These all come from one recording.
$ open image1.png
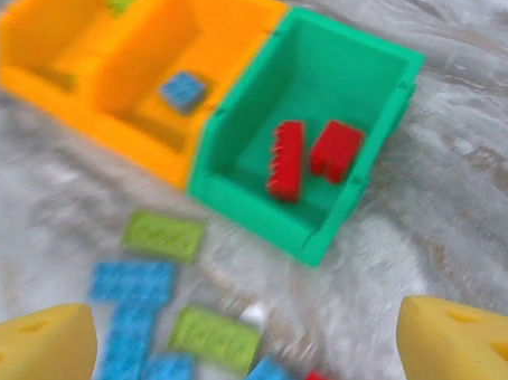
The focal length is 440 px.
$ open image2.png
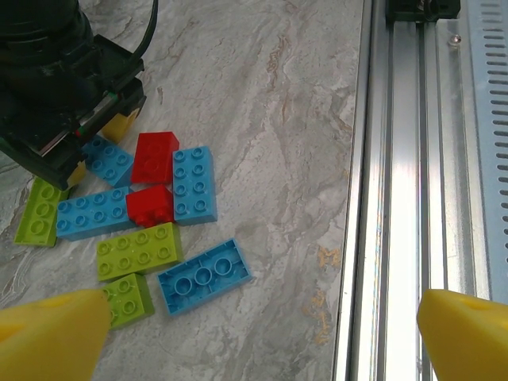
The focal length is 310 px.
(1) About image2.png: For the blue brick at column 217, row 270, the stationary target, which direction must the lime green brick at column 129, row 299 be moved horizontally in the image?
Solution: right
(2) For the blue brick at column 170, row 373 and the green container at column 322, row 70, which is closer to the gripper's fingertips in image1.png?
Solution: the blue brick
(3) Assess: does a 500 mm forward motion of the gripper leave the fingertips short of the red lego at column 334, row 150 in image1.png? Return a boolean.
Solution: false
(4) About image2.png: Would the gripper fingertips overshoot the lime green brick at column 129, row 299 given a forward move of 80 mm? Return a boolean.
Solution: false
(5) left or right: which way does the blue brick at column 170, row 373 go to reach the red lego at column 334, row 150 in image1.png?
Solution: right
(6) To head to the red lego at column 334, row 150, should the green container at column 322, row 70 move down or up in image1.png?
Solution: down
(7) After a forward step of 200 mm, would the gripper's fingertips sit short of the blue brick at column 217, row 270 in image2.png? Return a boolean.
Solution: false
